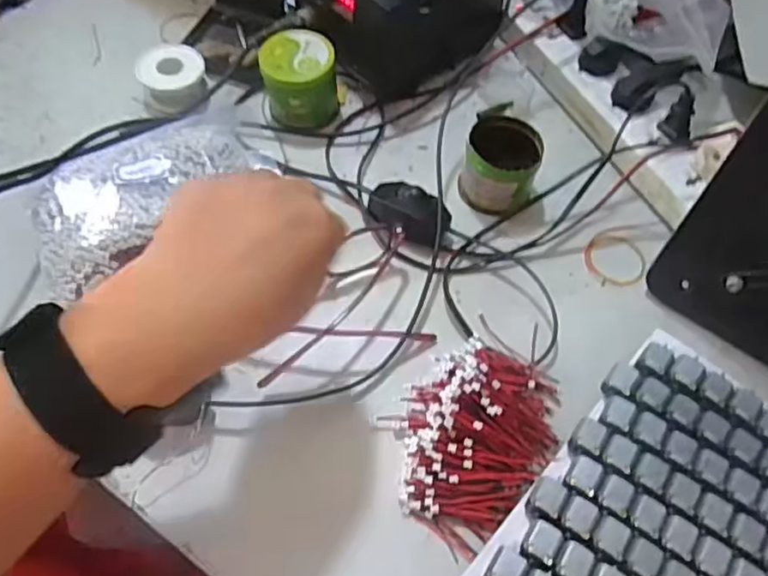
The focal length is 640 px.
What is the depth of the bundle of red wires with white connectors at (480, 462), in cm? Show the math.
Opposite edges: (526, 362), (406, 515)
Real size ≈ 12.0 cm
Size in the image = √((526 − 406)² + (515 − 362)²) = 194 px
Distance = focal length × real size ÷ size in the image = 640 × 12.0 ÷ 194 = 39.6 cm
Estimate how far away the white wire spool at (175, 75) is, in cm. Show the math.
Opposite edges: (135, 77), (206, 77)
Real size ≈ 5.8 cm
Size in the image = 206 − 135 = 71 px
Distance = focal length × real size ÷ size in the image = 640 × 5.8 ÷ 71 = 52.3 cm
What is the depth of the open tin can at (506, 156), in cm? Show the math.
Opposite edges: (515, 117), (483, 213)
Real size ≈ 7.7 cm
Size in the image = √((515 − 483)² + (213 − 117)²) = 101 px
Distance = focal length × real size ÷ size in the image = 640 × 7.7 ÷ 101 = 48.8 cm
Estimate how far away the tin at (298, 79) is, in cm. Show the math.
Opposite edges: (296, 28), (296, 130)
Real size ≈ 8.2 cm
Size in the image = 130 − 28 = 102 px
Distance = focal length × real size ÷ size in the image = 640 × 8.2 ÷ 102 = 51.5 cm
